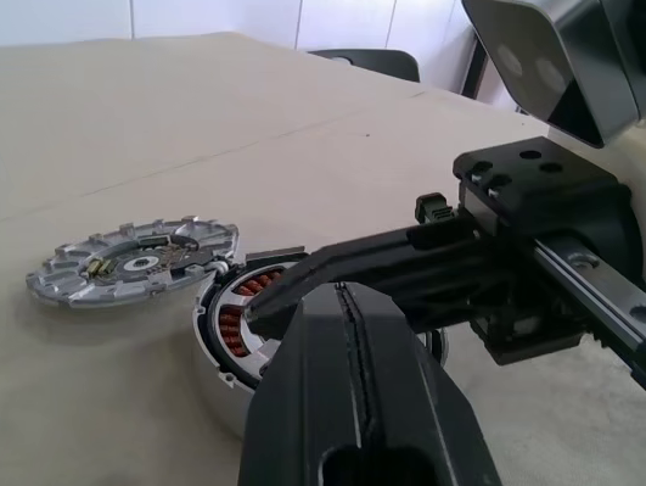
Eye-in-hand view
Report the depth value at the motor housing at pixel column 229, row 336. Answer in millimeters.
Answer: approximately 154 mm
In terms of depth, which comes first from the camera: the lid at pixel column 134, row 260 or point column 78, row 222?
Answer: the lid at pixel column 134, row 260
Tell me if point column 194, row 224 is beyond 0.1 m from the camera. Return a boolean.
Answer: true
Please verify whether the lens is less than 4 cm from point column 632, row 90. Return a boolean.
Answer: false
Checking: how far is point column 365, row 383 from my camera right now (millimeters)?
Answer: approximately 64 mm
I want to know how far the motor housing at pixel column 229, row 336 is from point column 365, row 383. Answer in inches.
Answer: approximately 3.9 in
